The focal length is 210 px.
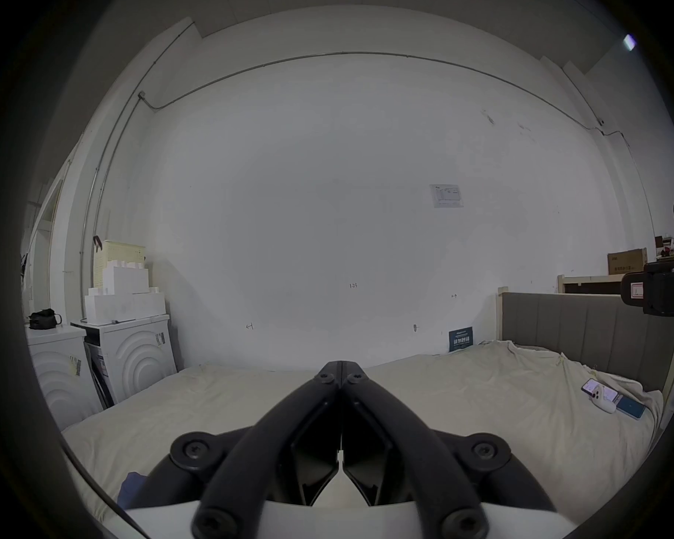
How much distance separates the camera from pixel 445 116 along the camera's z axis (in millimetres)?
1223

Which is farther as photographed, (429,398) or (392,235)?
(392,235)

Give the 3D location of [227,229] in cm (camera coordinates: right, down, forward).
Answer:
(-71.3, -26.1, 122.8)

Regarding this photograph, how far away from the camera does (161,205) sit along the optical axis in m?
1.277

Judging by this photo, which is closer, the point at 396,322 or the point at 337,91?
the point at 396,322

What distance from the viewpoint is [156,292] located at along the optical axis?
107.4cm

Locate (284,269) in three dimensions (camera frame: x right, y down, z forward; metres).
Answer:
(-0.308, 0.002, 1.194)

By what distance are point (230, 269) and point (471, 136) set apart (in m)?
2.018

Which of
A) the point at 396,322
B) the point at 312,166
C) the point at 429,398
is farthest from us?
the point at 312,166

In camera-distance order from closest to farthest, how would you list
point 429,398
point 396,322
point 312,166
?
point 429,398 < point 396,322 < point 312,166

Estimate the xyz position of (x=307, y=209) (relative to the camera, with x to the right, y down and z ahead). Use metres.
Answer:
(-0.177, -0.359, 1.213)

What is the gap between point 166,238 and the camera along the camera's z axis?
4.109ft

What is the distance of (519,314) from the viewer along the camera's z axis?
84.9cm

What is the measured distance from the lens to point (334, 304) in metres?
1.168

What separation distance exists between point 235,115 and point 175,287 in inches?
56.84

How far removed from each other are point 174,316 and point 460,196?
217.1 cm

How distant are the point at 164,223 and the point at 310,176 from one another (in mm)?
1217

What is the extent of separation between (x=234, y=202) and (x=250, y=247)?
1.130 feet

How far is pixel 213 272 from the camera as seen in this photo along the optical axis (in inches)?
47.74

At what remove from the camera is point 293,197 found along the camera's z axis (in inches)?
48.12

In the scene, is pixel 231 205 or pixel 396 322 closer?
pixel 396 322

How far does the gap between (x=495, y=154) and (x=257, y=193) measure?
182.1 cm

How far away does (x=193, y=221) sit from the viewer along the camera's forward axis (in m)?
1.247
